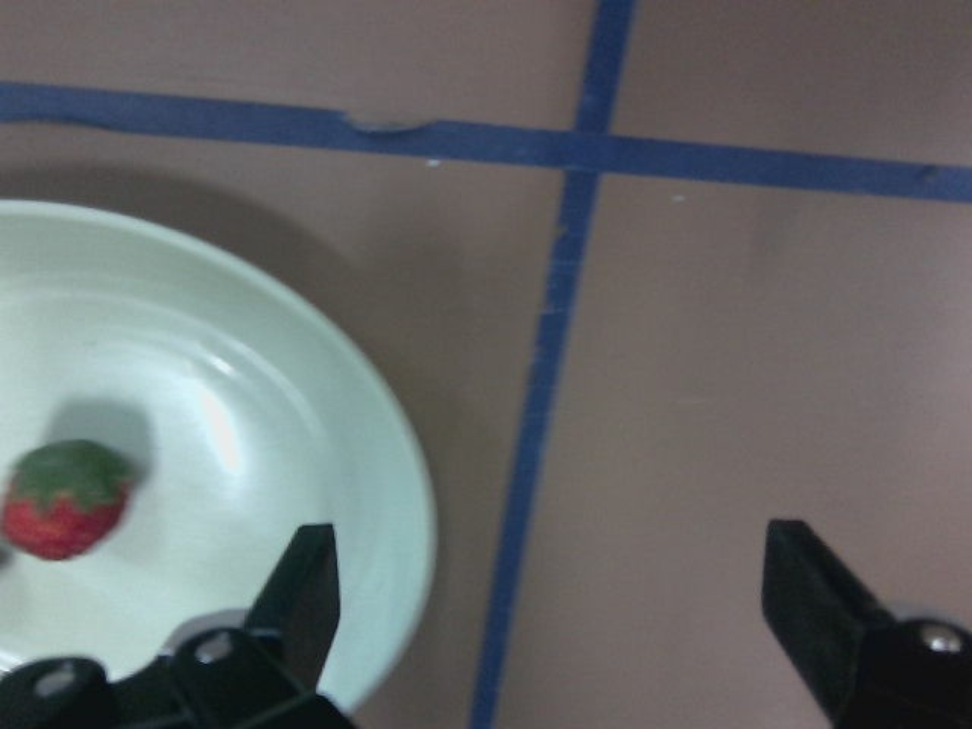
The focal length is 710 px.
- Which way should a virtual pan shift the view, left or right, so that the plate @ x=149, y=345 drifts toward the edge?
- Right.
- Answer true or false: in the wrist camera view, the gripper is to the right of the strawberry @ x=69, y=486.
- True.
- If the gripper and the strawberry @ x=69, y=486 were listed in the camera's left-to-right order, would the strawberry @ x=69, y=486 come first?
- Yes.
